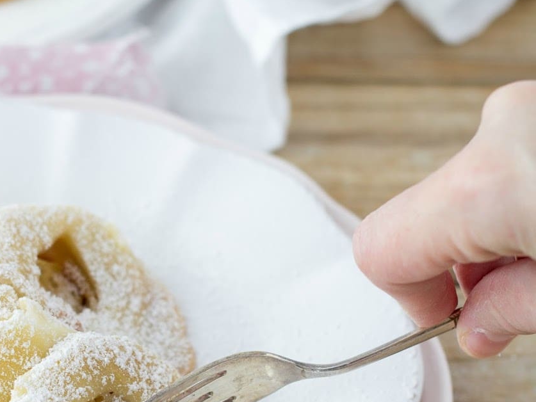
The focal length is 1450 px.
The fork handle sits 16.9 inches from the camera.
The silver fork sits 16.9 inches from the camera.
